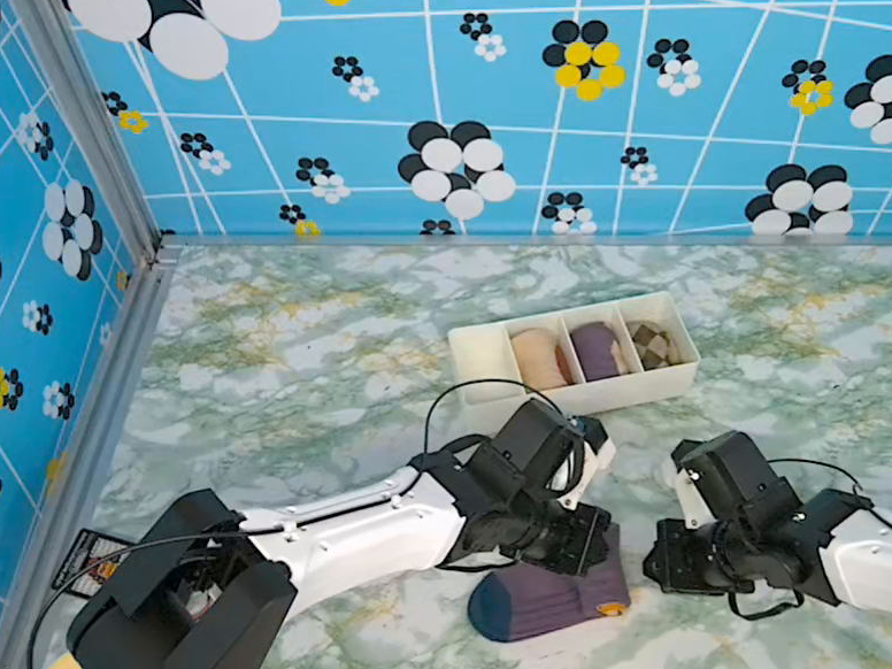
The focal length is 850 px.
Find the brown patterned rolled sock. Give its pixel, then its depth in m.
(651, 340), 1.048 m
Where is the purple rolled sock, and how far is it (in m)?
(593, 341), 1.050 m
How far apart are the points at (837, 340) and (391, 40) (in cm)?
69.0
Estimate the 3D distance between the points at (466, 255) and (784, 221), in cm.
47.3
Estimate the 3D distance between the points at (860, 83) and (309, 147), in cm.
72.1
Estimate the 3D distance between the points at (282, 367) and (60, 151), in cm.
38.1
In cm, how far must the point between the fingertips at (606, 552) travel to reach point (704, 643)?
14.0
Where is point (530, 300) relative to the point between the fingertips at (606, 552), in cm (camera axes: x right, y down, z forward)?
-6.5, -26.1, 30.7
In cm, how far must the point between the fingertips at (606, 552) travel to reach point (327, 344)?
47.0
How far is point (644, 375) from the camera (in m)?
1.003
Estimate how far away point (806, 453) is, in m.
1.004
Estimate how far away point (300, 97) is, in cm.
109.3
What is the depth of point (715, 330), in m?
1.124
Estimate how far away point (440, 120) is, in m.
1.119
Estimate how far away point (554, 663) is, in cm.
85.3
